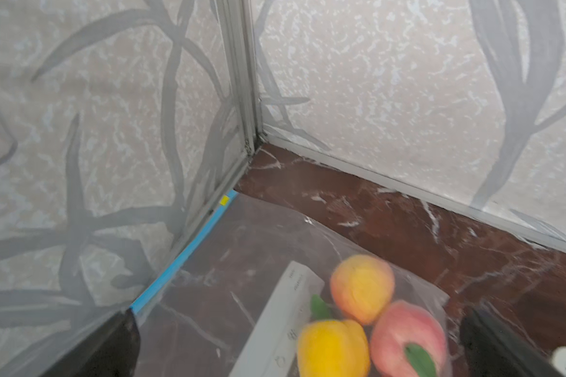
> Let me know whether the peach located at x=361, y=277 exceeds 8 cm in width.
no
